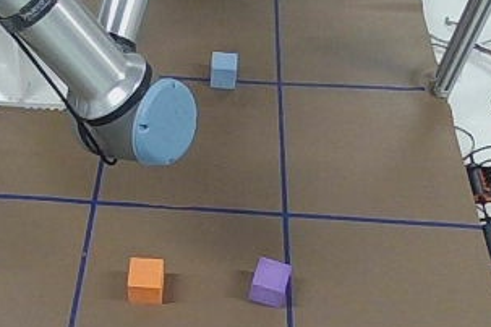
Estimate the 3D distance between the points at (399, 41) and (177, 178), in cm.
74.5
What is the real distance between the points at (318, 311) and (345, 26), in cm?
85.9
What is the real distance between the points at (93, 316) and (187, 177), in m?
0.38
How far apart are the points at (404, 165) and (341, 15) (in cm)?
54.1
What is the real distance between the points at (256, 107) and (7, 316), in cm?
74.2
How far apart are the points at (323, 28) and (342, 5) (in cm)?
11.5
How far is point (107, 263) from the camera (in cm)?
117.1
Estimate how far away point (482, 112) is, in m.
1.56
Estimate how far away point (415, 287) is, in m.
1.14
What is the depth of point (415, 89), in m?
1.44
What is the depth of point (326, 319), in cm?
109.9
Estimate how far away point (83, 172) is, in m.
1.30
